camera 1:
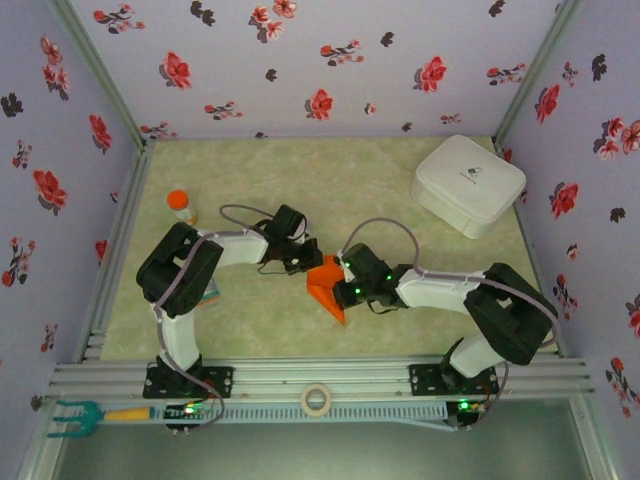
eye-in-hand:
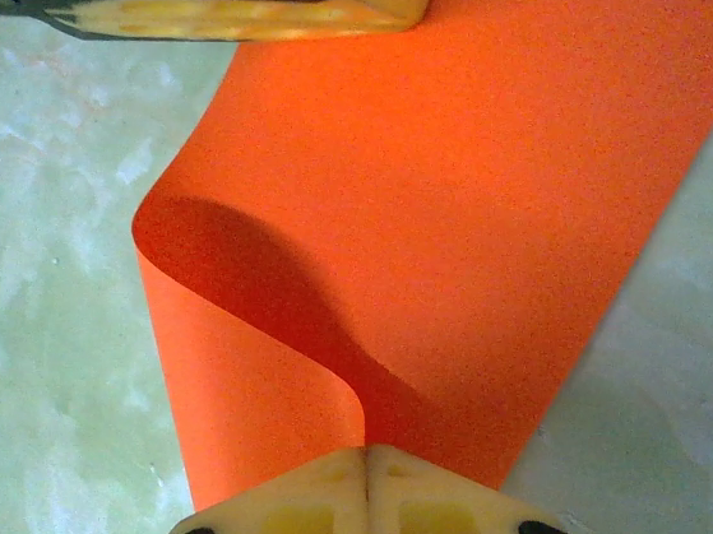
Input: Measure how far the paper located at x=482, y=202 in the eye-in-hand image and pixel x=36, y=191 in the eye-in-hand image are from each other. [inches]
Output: 5.1
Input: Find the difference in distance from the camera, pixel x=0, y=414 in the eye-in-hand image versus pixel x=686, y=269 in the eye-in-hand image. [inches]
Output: 2.7
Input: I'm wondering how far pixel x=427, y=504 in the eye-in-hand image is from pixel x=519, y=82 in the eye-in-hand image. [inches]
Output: 2.9
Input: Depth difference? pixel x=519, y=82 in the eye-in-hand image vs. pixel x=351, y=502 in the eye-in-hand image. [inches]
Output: 0.9
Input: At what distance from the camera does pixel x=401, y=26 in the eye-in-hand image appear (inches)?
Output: 3.6
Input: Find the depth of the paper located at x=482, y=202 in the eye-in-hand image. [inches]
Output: 3.7
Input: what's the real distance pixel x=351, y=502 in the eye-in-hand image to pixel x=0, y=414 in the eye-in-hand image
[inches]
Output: 5.4
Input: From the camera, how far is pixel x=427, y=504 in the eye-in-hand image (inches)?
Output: 2.8
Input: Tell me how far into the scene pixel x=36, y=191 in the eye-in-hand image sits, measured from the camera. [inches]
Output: 5.8
